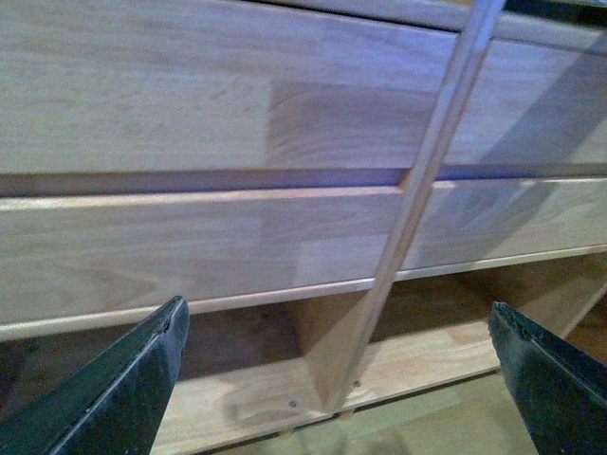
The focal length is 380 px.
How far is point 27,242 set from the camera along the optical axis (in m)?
0.309

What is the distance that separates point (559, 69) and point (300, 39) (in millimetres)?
296

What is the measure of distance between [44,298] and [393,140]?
361mm

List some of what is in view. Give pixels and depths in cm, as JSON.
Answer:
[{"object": "shelf", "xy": [417, 364], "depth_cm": 87.3}]

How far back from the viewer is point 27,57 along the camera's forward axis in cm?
23.5

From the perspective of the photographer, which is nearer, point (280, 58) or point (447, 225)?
point (280, 58)

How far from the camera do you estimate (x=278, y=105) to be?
0.308 metres

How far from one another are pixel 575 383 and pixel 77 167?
1.049 feet

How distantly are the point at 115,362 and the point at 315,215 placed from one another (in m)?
0.330

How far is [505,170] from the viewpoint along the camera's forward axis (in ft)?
1.559

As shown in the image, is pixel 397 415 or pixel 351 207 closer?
pixel 351 207

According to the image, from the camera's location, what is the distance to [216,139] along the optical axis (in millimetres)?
308

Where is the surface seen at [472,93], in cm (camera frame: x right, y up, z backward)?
(16.8, 13.9, -37.3)

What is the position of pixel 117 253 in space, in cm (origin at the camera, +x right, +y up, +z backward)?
(-17.0, -1.9, -34.4)

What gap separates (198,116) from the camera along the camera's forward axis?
0.958ft

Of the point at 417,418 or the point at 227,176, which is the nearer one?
the point at 227,176

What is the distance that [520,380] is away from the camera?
0.088m

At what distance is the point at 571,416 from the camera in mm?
74
